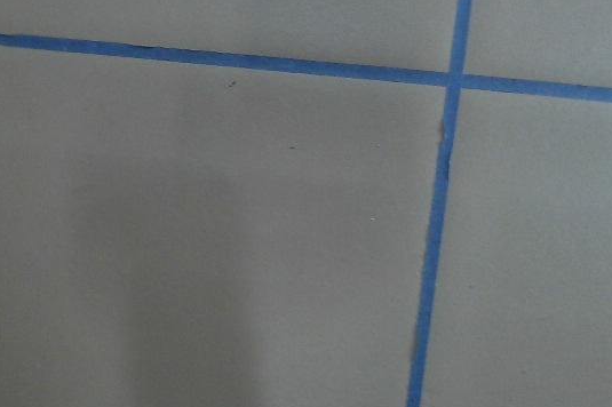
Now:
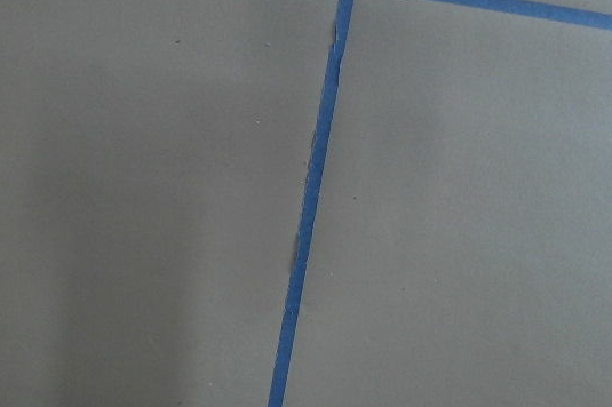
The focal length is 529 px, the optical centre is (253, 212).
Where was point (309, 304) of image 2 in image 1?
[431, 391]
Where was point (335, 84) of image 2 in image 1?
[446, 178]
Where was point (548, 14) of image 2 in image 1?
out of view
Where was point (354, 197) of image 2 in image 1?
[469, 285]
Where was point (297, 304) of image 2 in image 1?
[420, 391]
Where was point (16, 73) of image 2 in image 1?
[143, 184]
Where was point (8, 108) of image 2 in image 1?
[137, 216]
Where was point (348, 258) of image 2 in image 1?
[467, 345]
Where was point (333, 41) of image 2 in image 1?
[441, 139]
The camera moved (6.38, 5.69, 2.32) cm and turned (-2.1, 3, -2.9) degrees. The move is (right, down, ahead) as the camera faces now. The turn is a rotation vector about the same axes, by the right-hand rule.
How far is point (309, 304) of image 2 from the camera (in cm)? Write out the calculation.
In image 1: (431, 391)
Lens distortion: small
With the camera's turn undone = (431, 391) rotated by (2.1, -3, 2.9) degrees = (390, 375)
Parallax in x = 390 - 309 = 81 px
Pixels from centre = 390 - 253 = 137 px
Depth = (focal length * move right - pixels from centre * move ahead) / parallax = (529 * 6.38 - 137 * 2.32) / 81 = (3375.02 - 317.84) / 81 = 3057.18 / 81 = 37.7 cm
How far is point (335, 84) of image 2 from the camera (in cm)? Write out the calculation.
In image 1: (446, 178)
Lens distortion: small
With the camera's turn undone = (446, 178) rotated by (2.1, -3, 2.9) degrees = (418, 168)
Parallax in y = 168 - 84 = 84 px
Pixels from centre = 168 - 212 = -44 px
Depth = (focal length * move down - pixels from centre * move ahead) / parallax = (529 * 5.69 - (-44) * 2.32) / 84 = (3010.01 - (-102.08)) / 84 = 3112.09 / 84 = 37.0 cm
